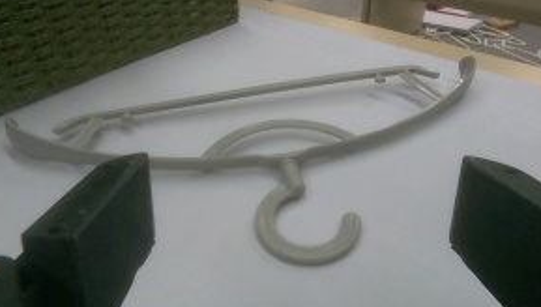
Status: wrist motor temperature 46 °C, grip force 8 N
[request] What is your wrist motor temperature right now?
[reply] 46 °C
[request] Tell me whether point (292, 261) is closer to the camera than the green woven basket at (45, 8). True or false?
[reply] True.
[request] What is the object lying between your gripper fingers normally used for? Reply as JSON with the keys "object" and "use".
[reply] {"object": "clothes hanger", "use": "hanging up clothes"}
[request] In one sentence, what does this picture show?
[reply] It shows a grey clothes hanger on a white surface between your dark gripper fingers, with a green woven item behind it.
[request] How far is point (96, 12) from me, looking through this camera? I need it in m.
[reply] 0.393
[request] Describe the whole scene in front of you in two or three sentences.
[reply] A grey clothes hanger lies on a white surface, with its hook pointing towards you and your two dark gripper fingers on either side. Behind it on the left is a green woven object that looks like a basket. In the background at the top right, there are some thin white items beyond the edge of the surface.
